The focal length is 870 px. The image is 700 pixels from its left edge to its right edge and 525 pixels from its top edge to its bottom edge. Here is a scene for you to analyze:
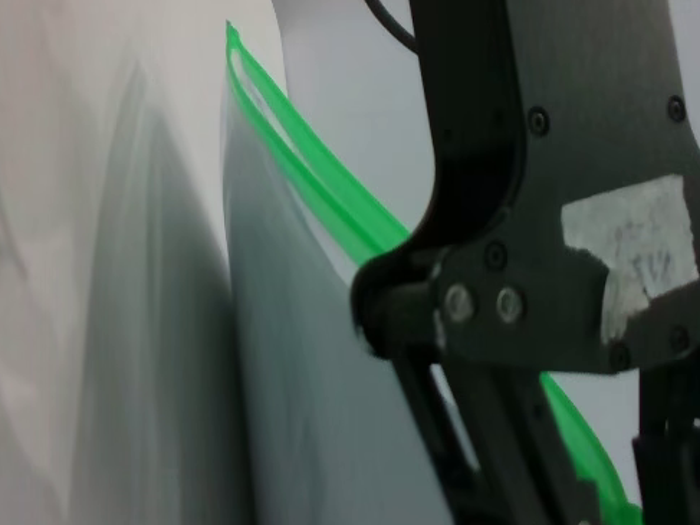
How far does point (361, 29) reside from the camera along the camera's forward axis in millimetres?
709

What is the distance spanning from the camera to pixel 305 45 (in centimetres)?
72.1

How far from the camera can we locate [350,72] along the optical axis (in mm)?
691

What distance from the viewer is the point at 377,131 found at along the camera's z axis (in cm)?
65.5

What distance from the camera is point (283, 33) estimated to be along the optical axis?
0.735 metres
